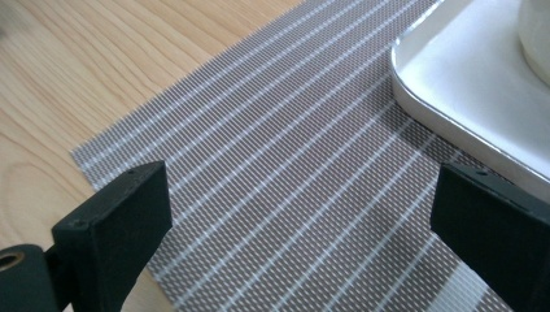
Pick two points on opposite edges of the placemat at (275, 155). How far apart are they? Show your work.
Actual size ≈ 18.3 cm
Edges: (74, 155), (466, 155)
Size in pixels = 466 − 74 = 392 px
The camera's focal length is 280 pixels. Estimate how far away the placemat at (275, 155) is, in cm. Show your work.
Depth = focal length × actual size / size in pixels = 280 × 18.3 / 392 = 13.1 cm
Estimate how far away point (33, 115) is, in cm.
14.6
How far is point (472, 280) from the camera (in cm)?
10.3
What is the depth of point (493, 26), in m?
0.163
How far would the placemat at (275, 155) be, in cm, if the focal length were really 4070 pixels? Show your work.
Depth = focal length × actual size / size in pixels = 4070 × 18.3 / 392 = 190.0 cm
